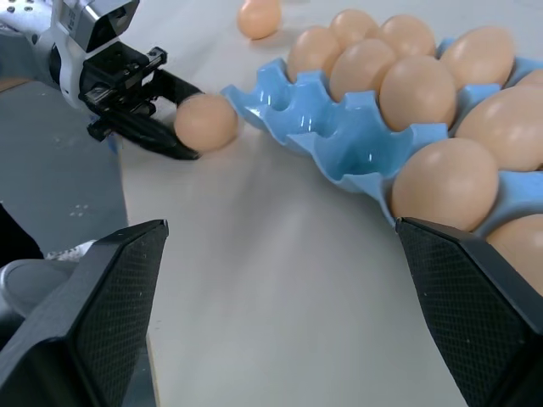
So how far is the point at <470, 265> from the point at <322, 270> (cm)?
12.2 cm
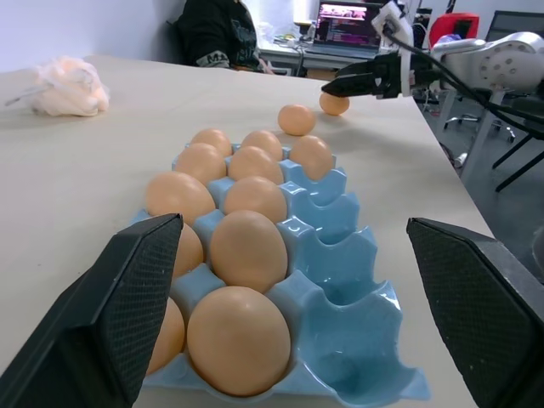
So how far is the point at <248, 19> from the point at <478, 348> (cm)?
125.8 cm
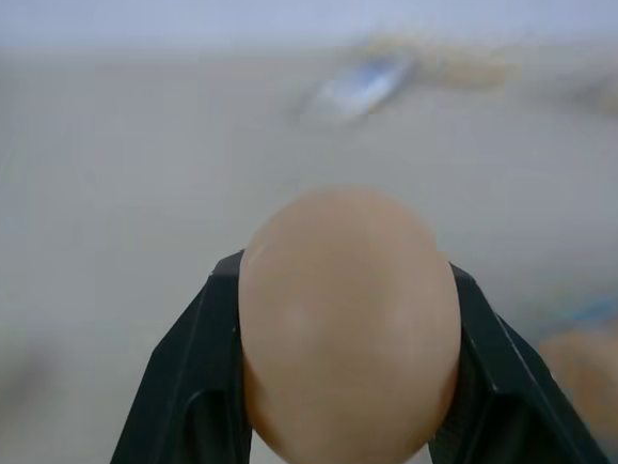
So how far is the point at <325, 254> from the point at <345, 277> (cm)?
0.5 cm
